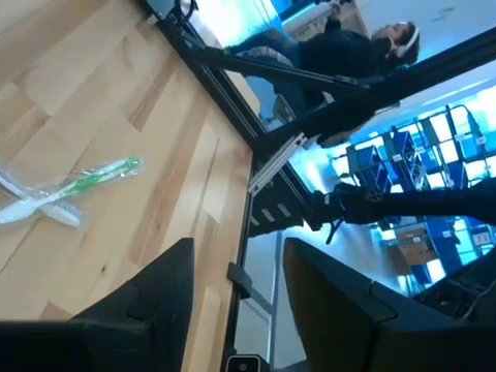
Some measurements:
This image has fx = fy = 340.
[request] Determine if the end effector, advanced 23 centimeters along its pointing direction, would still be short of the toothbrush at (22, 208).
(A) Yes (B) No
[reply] B
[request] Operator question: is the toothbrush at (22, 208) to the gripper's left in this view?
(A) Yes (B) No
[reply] A
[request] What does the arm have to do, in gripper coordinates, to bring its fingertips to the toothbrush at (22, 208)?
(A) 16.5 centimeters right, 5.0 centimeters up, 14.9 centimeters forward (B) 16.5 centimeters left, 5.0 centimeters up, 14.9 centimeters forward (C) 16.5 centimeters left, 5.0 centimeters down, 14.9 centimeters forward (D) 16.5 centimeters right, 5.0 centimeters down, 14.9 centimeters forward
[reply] C
